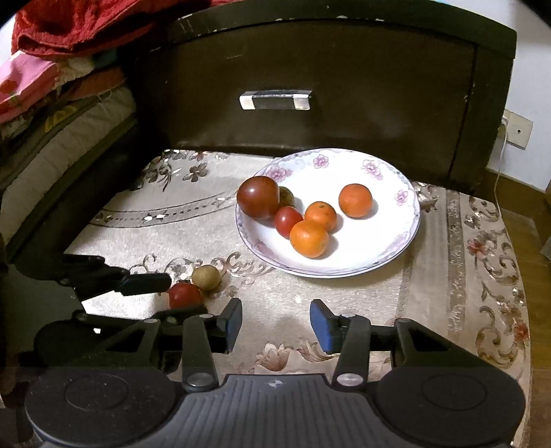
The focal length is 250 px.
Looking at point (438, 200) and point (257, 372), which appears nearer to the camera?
point (257, 372)

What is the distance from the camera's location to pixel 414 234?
19.0 centimetres

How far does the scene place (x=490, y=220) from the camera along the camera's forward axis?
22.4cm

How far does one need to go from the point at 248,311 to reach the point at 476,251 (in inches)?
9.34

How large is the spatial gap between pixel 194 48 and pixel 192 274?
289 millimetres

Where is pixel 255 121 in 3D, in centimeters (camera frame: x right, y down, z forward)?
(-2.9, -16.6, 32.0)

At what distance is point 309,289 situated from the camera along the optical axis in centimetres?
21.7

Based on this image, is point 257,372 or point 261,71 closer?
point 257,372

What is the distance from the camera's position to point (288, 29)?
20.4 centimetres

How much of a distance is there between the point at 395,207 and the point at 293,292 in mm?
134

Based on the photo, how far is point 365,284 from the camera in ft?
0.69

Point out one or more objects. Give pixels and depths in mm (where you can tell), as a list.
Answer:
- small brown fruit (286, 196): 256 mm
- patterned beige cloth (465, 276): 192 mm
- tan round fruit (206, 277): 215 mm
- large dark red tomato (258, 202): 232 mm
- small red tomato (288, 221): 234 mm
- clear drawer handle (276, 99)

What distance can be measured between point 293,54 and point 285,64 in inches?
0.67

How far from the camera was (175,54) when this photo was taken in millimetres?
265

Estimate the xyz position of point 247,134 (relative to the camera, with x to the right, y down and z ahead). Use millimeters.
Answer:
(-42, -155, 342)

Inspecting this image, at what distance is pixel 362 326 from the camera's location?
0.09 metres

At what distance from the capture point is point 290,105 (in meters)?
0.27

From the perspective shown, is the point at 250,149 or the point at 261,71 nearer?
the point at 261,71
